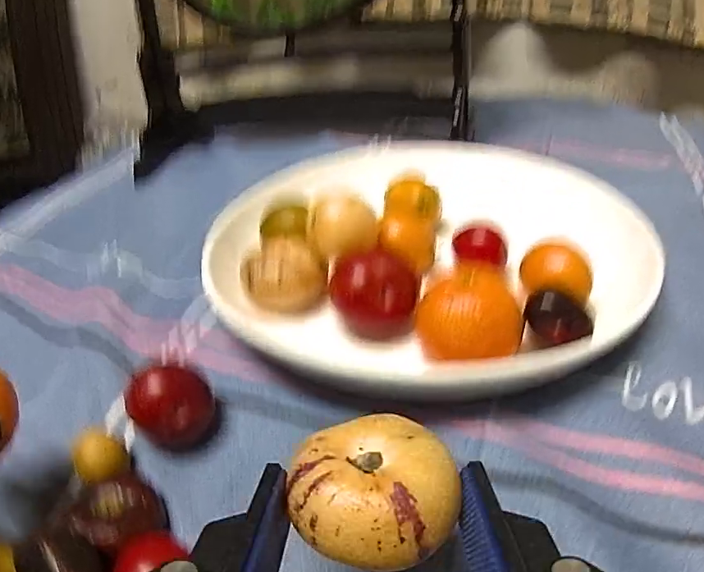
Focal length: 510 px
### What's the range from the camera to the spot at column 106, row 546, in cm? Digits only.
14.5

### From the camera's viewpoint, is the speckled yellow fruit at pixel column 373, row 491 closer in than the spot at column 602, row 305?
yes

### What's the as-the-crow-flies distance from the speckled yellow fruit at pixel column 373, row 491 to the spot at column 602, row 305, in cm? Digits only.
18.3

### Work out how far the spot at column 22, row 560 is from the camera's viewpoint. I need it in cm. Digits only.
12.1

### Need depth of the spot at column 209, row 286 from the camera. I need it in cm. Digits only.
24.3

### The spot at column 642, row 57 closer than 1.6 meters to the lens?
yes

